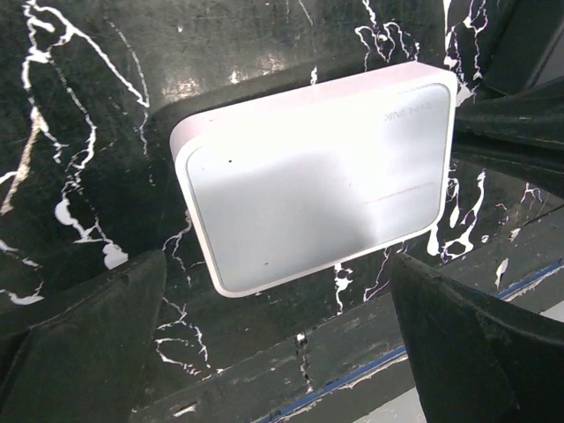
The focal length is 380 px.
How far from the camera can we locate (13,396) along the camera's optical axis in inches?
2.59

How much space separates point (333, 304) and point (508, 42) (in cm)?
15.6

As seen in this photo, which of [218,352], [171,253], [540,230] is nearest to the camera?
[171,253]

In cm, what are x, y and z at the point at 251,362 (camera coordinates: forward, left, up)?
(21.2, 1.7, -8.5)

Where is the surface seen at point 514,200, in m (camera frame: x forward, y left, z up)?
(0.244, -0.150, 0.007)

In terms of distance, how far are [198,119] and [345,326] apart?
0.532ft

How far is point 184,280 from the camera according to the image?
16.6cm

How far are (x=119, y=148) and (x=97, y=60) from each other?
0.028 m

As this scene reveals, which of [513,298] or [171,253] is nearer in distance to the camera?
[171,253]

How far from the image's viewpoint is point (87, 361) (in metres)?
0.091

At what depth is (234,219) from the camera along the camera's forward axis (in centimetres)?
13.1

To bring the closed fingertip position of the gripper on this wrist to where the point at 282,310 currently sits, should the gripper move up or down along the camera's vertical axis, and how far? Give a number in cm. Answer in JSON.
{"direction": "down", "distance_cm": 3.3}

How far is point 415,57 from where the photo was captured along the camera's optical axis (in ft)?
0.530

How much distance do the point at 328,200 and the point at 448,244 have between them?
129mm

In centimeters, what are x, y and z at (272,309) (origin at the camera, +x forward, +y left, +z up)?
(19.7, 0.5, -5.1)

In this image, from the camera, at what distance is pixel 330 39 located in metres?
0.142

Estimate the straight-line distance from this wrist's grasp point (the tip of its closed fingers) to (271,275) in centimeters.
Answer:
0.6

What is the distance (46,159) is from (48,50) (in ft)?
0.110

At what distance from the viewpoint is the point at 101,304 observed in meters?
0.098

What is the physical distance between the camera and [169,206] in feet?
0.482

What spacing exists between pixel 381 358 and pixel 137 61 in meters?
0.242

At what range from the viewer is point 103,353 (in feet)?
0.325

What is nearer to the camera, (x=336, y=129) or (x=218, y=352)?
(x=336, y=129)

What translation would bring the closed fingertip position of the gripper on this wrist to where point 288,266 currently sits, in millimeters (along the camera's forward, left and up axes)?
(2, -5, -3)

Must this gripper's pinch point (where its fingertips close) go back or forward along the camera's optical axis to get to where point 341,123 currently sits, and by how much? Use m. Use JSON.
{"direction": "back", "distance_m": 0.020}

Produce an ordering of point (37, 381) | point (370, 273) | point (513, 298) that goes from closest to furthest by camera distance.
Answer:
1. point (37, 381)
2. point (370, 273)
3. point (513, 298)

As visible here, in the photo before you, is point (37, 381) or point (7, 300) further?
point (7, 300)
